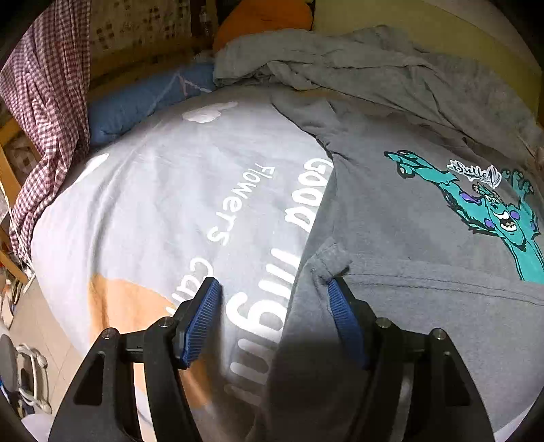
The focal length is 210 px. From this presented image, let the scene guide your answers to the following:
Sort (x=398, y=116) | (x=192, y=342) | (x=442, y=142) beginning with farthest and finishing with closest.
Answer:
1. (x=398, y=116)
2. (x=442, y=142)
3. (x=192, y=342)

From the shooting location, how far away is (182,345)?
64 millimetres

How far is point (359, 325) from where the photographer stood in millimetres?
72

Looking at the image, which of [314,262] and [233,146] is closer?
[314,262]

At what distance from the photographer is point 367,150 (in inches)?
8.20

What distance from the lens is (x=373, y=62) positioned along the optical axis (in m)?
0.415

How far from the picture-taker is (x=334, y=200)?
0.160 m

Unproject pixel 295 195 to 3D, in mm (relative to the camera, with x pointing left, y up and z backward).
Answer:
(-21, 25, -169)

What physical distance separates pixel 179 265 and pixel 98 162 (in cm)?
29.2

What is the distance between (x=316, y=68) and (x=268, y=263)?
59.8 centimetres

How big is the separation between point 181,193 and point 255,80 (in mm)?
525

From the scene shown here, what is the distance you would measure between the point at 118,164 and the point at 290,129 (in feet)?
0.811

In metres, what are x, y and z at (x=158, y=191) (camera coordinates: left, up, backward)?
(0.109, 0.034, -0.180)

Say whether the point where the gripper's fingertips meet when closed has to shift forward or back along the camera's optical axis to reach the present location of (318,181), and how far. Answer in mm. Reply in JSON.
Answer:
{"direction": "forward", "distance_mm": 51}

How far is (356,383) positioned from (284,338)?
46 millimetres

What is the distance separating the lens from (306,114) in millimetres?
263

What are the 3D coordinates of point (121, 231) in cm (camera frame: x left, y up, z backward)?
(13.1, -0.4, -14.9)

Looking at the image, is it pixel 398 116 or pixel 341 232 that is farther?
pixel 398 116

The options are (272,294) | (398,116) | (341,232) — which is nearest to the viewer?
(272,294)

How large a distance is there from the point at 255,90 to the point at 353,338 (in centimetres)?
54.2

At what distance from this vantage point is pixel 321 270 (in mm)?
116

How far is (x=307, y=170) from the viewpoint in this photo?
19.4 centimetres

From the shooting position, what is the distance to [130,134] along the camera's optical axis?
31.6 cm

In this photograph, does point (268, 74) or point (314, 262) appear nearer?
point (314, 262)

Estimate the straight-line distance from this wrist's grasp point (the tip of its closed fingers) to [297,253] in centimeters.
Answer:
2.5

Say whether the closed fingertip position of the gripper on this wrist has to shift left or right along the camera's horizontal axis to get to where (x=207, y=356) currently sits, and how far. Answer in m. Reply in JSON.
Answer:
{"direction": "left", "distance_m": 0.034}

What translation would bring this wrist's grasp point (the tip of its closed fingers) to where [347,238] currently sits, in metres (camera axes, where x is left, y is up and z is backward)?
(-0.052, 0.027, -0.005)
